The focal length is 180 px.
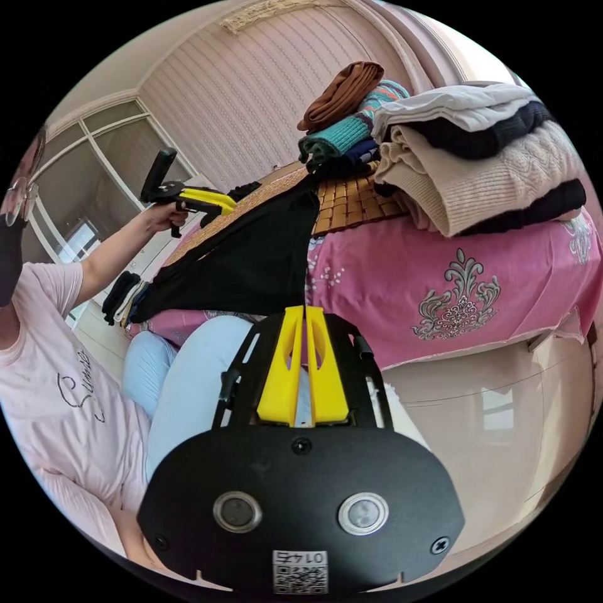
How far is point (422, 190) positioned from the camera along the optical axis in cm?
11.0

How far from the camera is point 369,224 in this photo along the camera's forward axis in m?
0.191

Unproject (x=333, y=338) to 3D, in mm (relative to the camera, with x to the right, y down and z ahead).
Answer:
(16, 15, 89)

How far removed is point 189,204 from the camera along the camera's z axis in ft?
0.788

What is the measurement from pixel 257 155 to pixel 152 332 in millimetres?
1922

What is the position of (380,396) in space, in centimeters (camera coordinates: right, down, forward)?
(3.2, 3.6, 6.3)

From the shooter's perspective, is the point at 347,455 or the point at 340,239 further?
the point at 340,239

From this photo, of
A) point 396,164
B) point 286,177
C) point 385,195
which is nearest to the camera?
point 396,164

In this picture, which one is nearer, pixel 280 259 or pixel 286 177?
pixel 280 259

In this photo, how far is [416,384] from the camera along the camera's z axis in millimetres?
465

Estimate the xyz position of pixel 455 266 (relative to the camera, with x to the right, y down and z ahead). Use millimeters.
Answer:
(152, -41, 133)

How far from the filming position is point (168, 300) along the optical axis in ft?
1.357

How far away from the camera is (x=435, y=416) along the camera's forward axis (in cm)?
38.3

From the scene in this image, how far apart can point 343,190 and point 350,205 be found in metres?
0.089

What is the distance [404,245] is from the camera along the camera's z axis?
155 millimetres

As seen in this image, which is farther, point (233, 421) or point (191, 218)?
point (191, 218)

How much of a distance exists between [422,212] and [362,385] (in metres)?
0.158

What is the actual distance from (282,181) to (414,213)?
81.3 cm

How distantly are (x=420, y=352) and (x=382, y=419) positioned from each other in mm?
270

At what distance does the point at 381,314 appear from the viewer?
0.616 feet

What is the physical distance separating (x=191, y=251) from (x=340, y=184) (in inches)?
25.31

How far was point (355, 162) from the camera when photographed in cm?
27.4

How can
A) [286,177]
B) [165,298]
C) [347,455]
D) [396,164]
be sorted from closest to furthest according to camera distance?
1. [347,455]
2. [396,164]
3. [165,298]
4. [286,177]
